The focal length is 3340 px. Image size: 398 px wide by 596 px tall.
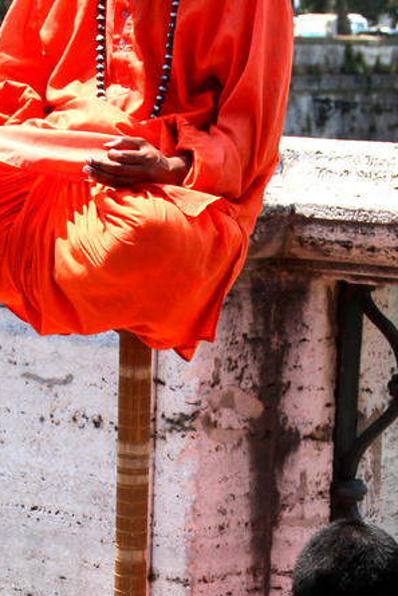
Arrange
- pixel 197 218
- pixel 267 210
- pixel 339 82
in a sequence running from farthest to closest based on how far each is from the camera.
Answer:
pixel 339 82, pixel 267 210, pixel 197 218

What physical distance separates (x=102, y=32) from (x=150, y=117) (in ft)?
0.71

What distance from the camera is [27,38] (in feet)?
17.8

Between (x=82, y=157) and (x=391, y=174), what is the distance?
166cm

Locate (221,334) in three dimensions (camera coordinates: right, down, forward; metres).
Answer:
(0.04, 0.07, 6.40)

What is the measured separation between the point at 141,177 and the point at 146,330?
0.99 feet

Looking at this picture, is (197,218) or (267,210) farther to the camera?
(267,210)

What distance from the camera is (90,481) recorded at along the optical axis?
6.59 metres

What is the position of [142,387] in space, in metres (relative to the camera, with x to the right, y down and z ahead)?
(-0.09, 0.14, 5.14)

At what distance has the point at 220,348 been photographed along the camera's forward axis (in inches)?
252

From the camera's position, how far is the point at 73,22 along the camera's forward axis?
207 inches

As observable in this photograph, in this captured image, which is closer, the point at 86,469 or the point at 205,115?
the point at 205,115

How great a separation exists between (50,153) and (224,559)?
1.95 meters

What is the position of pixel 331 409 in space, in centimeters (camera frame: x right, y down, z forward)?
(27, 22, 673)

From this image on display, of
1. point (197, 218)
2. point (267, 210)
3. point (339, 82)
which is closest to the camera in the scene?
point (197, 218)

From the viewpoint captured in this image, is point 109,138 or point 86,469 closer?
point 109,138

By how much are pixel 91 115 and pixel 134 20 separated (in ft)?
0.80

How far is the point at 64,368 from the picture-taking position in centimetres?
661

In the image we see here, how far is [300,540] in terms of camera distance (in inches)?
263

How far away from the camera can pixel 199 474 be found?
6367 mm

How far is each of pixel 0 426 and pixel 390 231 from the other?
1083mm

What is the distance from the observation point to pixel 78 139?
4.77 meters

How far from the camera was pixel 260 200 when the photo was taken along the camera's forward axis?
513 centimetres
